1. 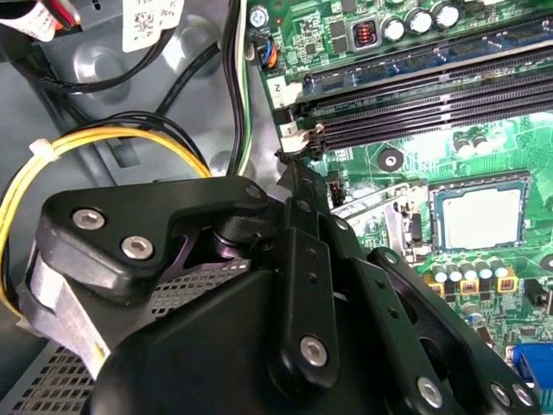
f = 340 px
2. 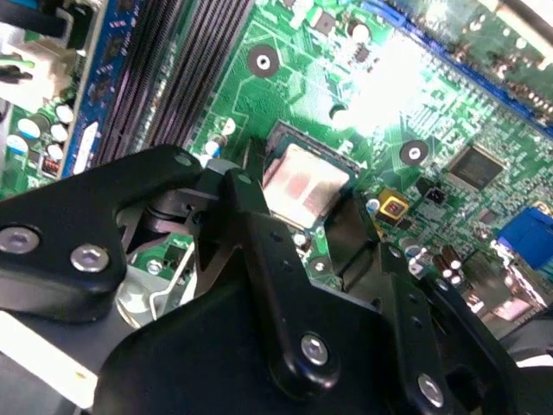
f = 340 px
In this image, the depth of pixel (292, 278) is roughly 3 inches.
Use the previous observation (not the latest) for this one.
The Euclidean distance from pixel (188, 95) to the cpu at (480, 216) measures 6 inches.
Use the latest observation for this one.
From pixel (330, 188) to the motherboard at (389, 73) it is 2 inches.
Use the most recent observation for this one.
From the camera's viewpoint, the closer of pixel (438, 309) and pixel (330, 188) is pixel (438, 309).
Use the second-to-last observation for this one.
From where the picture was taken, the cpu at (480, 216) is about 6 inches away.
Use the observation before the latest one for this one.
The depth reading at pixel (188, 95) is 7 inches.
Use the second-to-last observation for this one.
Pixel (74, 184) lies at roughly 7 inches from the camera.
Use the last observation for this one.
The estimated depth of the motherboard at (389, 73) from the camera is 5 inches.
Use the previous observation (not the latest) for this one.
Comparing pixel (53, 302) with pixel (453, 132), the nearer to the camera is pixel (53, 302).
